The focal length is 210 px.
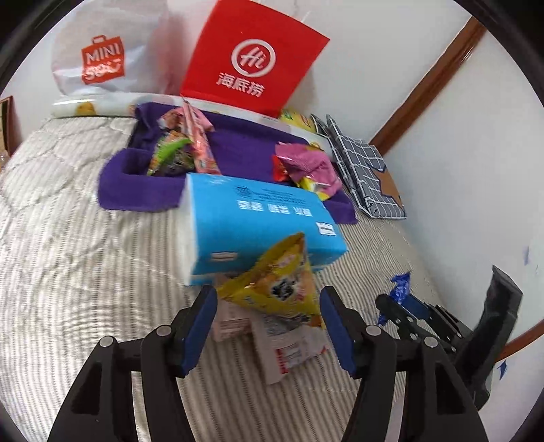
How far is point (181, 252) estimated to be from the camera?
17.7cm

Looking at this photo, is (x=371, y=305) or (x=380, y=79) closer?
(x=371, y=305)

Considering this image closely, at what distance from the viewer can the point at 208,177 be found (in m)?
0.172

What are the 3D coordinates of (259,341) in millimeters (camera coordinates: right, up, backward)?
(-7, -82, -150)

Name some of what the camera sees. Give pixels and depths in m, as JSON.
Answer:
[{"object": "blue box", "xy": [265, 218], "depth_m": 0.171}]

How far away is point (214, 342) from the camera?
0.146 m

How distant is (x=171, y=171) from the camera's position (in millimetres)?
207

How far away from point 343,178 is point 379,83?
0.380m

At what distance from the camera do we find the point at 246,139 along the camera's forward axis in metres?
0.354

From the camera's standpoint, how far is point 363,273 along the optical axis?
11.56 inches

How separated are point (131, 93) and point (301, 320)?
411mm

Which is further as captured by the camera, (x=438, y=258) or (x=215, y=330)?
(x=438, y=258)

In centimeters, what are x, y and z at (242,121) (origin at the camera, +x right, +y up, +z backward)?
(-4.7, 21.4, -34.4)

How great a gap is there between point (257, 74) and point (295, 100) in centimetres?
20.8

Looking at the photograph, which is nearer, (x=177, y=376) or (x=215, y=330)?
(x=177, y=376)

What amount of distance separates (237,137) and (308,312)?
1.054ft

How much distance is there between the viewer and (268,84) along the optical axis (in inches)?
13.57

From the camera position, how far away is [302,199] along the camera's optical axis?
0.704 feet
